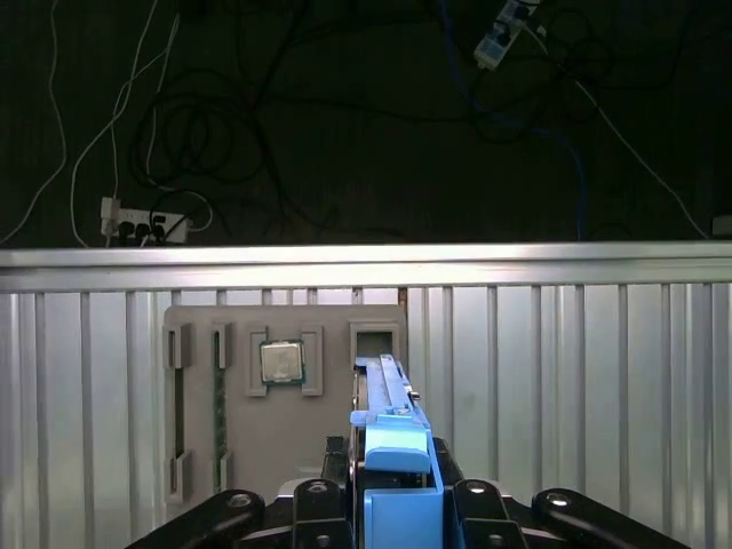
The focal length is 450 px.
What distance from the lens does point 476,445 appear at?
1.308 ft

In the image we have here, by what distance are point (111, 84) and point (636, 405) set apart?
137.8 centimetres

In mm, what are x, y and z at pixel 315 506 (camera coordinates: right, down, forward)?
(-11, 50, 100)

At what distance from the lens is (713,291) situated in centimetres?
40.6

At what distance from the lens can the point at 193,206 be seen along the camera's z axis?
3.954 feet

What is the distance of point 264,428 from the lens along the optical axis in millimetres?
386

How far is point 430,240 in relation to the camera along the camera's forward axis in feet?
4.025

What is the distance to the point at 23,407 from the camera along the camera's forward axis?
15.29 inches

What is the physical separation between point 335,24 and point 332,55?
8.3 centimetres

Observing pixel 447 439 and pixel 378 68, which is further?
pixel 378 68

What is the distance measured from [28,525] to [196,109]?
3.495ft

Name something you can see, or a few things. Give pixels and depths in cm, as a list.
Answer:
- disk (389, 383): 18.9 cm
- CPU chip (281, 361): 37.4 cm
- grey tray (286, 446): 38.7 cm

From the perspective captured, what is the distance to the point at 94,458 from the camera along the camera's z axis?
0.391 m

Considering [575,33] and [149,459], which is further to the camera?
[575,33]

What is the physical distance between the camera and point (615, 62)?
1.236m

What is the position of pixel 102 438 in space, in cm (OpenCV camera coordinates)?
(-23.0, 13.8, 39.1)

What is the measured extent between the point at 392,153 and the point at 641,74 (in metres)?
0.727

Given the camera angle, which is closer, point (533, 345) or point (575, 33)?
point (533, 345)
